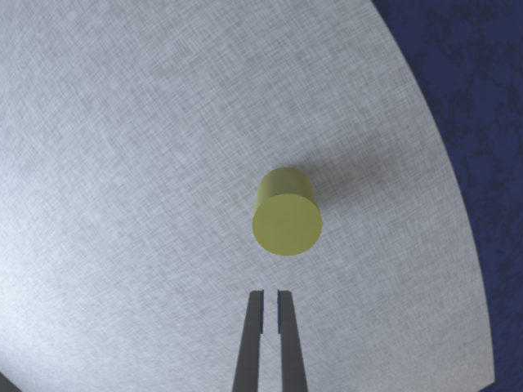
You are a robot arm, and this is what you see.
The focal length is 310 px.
How far does the camera sit from the cylinder located at [286, 213]? around 211 mm
The spot at [256, 269] — depth? around 305 mm
Length of the straight line joining the spot at [396, 81] and the cylinder located at [286, 213]? around 148 mm
Can you tell how far the spot at [467, 331] is from the camera? around 338 mm
Looking at this photo, what's the depth of the spot at [368, 304]? around 319 mm
distance camera the spot at [439, 368] around 371 mm
